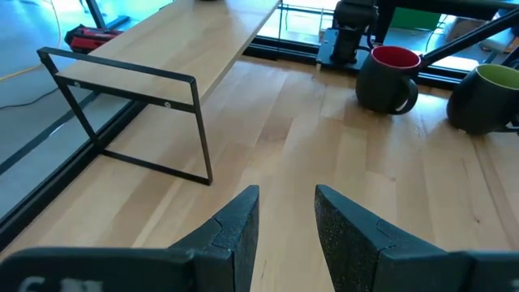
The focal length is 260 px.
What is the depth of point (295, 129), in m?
0.497
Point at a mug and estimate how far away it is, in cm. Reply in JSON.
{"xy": [483, 100], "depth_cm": 44.8}
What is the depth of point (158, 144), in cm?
45.9
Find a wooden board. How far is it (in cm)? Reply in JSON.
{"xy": [190, 40], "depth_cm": 40.4}
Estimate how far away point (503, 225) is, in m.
0.369
